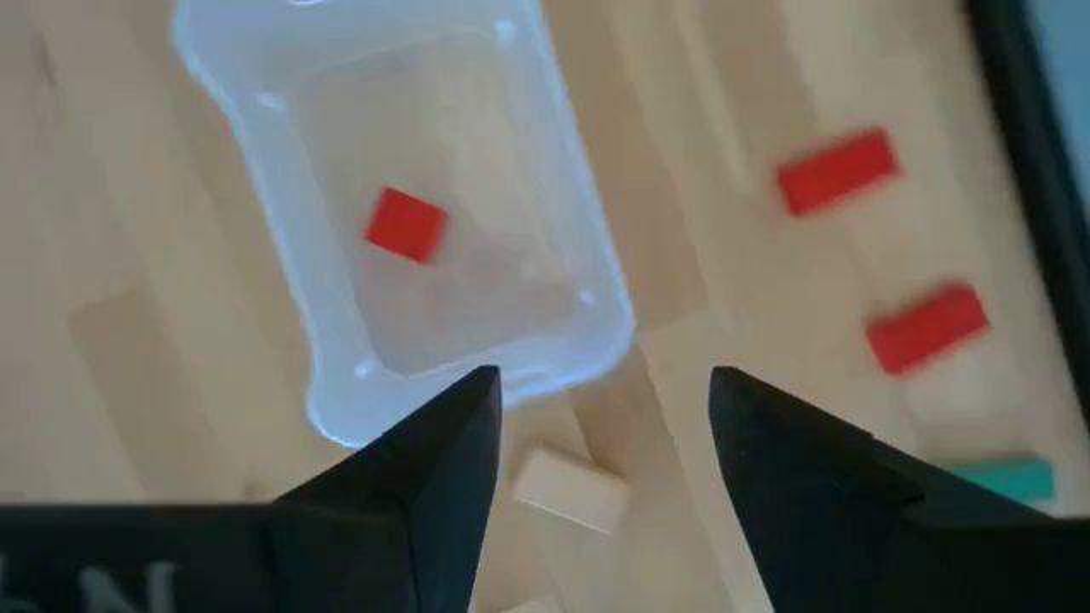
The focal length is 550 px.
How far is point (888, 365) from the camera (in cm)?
31.6
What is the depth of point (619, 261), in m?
0.310
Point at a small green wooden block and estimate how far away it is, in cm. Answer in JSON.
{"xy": [1019, 479], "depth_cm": 32.8}
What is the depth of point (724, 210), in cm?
31.4
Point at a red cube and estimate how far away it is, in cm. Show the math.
Location: (406, 227)
Edges: (375, 212), (440, 240)
Apparent span = √((440 - 375)² + (240 - 212)²) = 71 px
Physical span ≈ 3.4 cm
Distance = focal length × physical span / apparent span = 550 × 3.4 / 71 = 26.3 cm
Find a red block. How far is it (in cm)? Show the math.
Location: (842, 169)
Edges: (784, 195), (891, 150)
Apparent span = √((891 - 784)² + (195 - 150)²) = 116 px
Physical span ≈ 6.5 cm
Distance = focal length × physical span / apparent span = 550 × 6.5 / 116 = 30.8 cm
